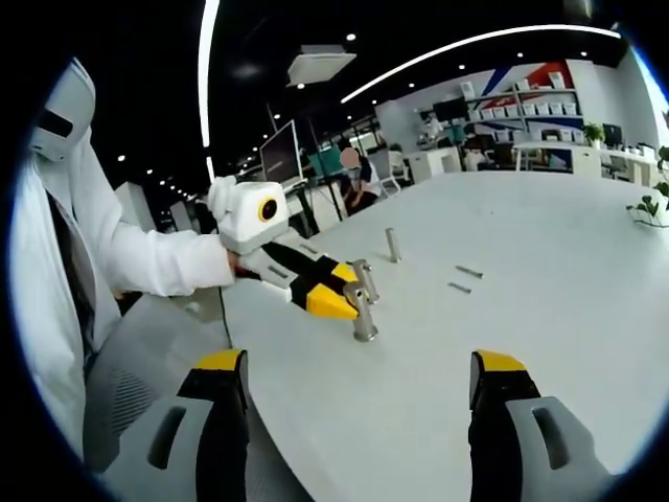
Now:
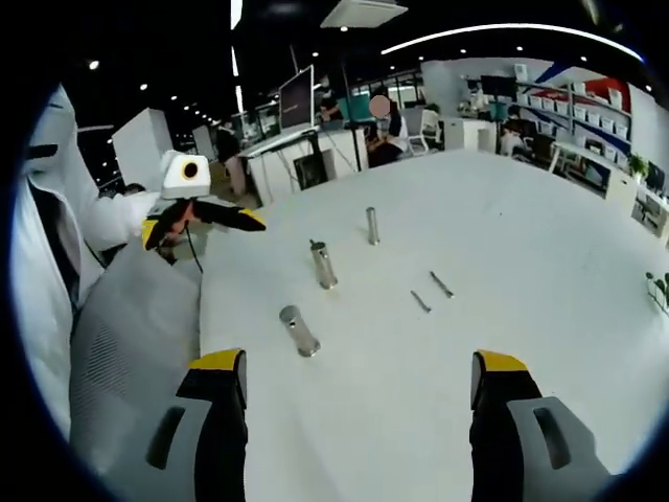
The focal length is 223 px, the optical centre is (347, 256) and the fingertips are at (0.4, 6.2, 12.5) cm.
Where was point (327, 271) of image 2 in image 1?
[370, 287]
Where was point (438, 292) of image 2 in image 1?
[470, 277]
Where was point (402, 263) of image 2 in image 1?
[429, 267]
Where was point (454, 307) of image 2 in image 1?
[488, 283]
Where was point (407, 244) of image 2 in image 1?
[426, 254]
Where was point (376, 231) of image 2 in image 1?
[397, 249]
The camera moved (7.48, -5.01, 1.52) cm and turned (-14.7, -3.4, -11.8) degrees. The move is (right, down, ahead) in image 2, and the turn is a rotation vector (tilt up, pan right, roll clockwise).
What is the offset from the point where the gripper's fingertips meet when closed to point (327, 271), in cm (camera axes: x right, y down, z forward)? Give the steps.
Same point in image 1: (370, 287)
Lens distortion: small
Corrected for the turn = (370, 287) rotated by (14.7, 3.4, 11.8) degrees = (382, 235)
Parallax in x = 382 - 327 = 55 px
Pixels from centre = 382 - 347 = 35 px
Depth = (focal length * move right - pixels from centre * move ahead) / parallax = (223 * 7.48 - 35 * 1.52) / 55 = (1668.04 - 53.2) / 55 = 1614.84 / 55 = 29.4 cm
Right of the camera = (x - centre x) * depth / focal length = (327 - 347) * 29.4 / 223 = -2.6 cm
Down from the camera = (y - centre y) * depth / focal length = (271 - 256) * 29.4 / 223 = 2.0 cm
From the fingertips = (right, down, depth) - fingertips = (-2.6, 2.0, 29.4) - (0.4, 6.2, 12.5) = (-3.0, -4.2, 16.9) cm
Between the fingers? no
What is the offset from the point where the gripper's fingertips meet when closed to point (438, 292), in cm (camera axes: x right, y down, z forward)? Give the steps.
Same point in image 1: (470, 277)
Lens distortion: too large to triangulate
Estimated depth: about 26.3 cm
Right of the camera: about 11.4 cm
Down from the camera: about 4.6 cm
From the fingertips = (right, down, depth) - fingertips = (11.4, 4.6, 26.3) - (0.4, 6.2, 12.5) = (11.0, -1.6, 13.8) cm
Between the fingers? no
